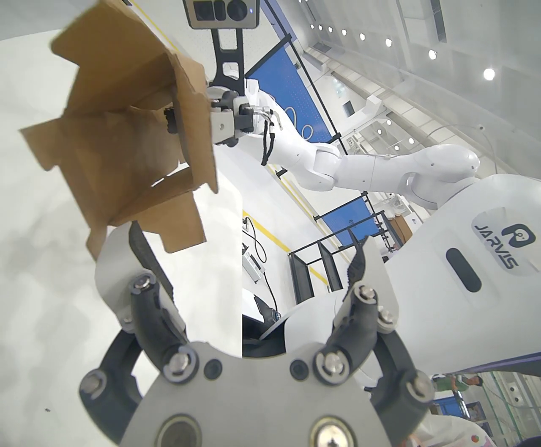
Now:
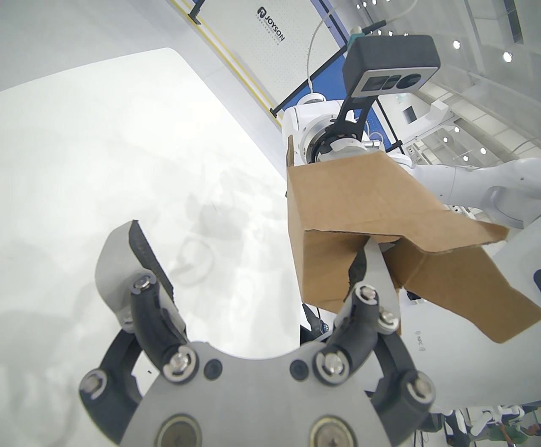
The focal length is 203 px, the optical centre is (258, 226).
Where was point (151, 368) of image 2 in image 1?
[48, 405]
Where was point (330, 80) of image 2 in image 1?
[270, 72]
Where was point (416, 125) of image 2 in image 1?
[354, 119]
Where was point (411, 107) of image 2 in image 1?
[349, 102]
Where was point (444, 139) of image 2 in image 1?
[379, 131]
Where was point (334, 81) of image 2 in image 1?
[275, 73]
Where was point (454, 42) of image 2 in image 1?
[387, 40]
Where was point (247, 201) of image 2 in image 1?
hidden
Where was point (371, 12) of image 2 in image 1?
[313, 9]
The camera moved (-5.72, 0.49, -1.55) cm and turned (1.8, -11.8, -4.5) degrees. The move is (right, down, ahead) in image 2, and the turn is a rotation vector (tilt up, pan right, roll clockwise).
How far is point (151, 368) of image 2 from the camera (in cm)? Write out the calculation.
Match in image 1: (48, 405)
Lens distortion: too large to triangulate
Depth by eye ≈ 21.0 cm
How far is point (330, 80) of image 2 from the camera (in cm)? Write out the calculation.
Match in image 1: (270, 72)
Lens distortion: too large to triangulate
Depth by eye ≈ 246.1 cm
